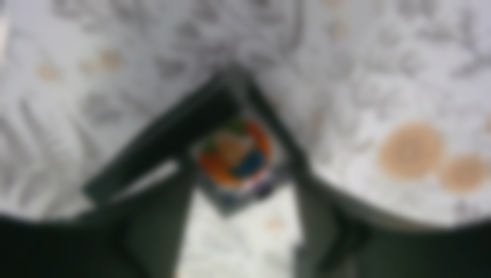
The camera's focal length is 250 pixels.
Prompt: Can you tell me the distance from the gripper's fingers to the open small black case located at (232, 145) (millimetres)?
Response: 18 mm

